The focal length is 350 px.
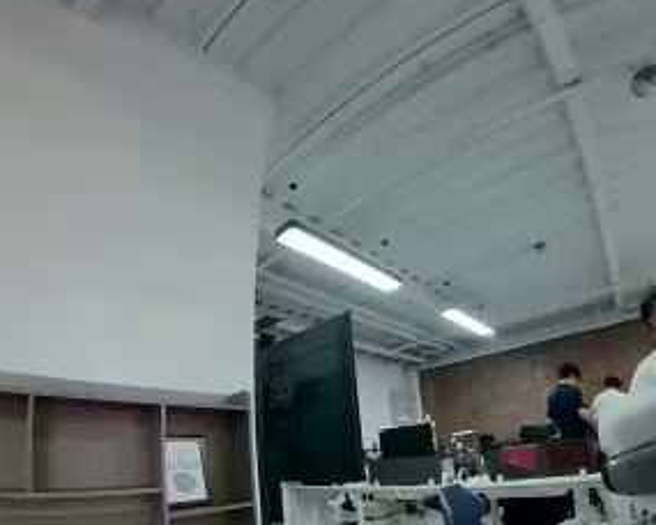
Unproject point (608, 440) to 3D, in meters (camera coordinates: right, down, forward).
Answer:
(0.178, 0.104, 0.155)

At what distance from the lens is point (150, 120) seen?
132.1 centimetres

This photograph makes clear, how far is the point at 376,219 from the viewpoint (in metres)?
3.01

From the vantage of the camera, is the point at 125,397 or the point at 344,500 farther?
the point at 344,500

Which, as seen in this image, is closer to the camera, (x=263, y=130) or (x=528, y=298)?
(x=263, y=130)

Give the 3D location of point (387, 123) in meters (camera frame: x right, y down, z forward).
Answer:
(0.341, -0.871, 2.192)

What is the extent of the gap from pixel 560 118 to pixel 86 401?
2.70 metres

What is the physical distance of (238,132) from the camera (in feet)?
5.37

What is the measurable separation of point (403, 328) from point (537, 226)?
2.17 meters

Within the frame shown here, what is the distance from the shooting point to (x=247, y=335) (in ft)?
4.09

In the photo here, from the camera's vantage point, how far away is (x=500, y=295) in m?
4.25

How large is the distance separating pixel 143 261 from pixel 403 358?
13.818 ft

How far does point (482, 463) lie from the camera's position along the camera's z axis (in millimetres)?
2393

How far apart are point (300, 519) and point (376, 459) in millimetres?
1391

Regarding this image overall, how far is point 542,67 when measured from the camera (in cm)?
172.1

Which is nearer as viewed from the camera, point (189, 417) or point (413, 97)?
point (189, 417)

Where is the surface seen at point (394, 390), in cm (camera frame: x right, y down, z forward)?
(92.3, 179.1, 464.3)

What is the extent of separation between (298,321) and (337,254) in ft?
6.12

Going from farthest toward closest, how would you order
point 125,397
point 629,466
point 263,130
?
point 263,130
point 125,397
point 629,466

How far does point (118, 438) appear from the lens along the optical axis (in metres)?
0.81

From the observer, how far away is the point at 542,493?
67.60 inches

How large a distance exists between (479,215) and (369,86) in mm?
1528

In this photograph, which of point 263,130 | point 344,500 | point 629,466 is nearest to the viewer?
point 629,466
